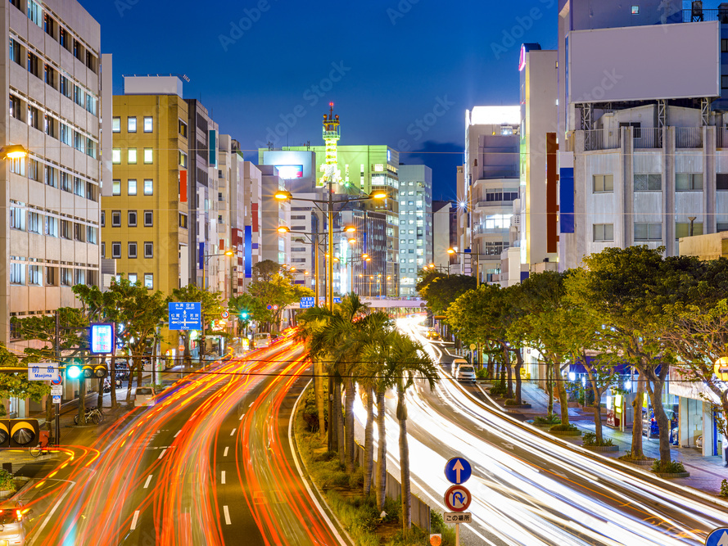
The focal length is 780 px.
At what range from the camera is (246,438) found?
4092 cm

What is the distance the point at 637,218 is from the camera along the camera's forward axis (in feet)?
194

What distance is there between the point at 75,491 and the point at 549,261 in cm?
4877

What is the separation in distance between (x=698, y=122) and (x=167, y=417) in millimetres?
46874

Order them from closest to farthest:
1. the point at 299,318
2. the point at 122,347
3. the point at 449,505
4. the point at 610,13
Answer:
the point at 449,505 → the point at 299,318 → the point at 122,347 → the point at 610,13

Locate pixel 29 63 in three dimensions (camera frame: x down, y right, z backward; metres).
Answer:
(-13.38, -21.33, -49.27)

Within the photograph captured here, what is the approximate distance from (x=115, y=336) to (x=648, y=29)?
4847 centimetres

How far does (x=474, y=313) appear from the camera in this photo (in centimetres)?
5713

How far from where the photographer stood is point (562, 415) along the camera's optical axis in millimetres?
42896

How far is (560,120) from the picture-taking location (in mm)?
68329

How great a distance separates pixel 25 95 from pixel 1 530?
3418 centimetres

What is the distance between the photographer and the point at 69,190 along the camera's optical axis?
55897 millimetres

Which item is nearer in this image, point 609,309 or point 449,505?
point 449,505

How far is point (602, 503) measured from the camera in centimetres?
2647

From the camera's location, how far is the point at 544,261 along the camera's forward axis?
69998 millimetres

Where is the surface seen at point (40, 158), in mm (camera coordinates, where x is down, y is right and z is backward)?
(-7475, -21092, -50338)

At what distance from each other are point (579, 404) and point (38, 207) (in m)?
38.7

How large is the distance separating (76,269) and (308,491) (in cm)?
3550

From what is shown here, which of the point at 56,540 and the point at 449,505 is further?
the point at 56,540

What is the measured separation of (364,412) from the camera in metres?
52.0

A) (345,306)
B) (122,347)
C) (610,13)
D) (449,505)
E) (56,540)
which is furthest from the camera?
(610,13)

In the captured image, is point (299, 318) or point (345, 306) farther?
point (299, 318)

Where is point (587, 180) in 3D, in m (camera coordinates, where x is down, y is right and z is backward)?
(-7.10, 17.15, -60.01)
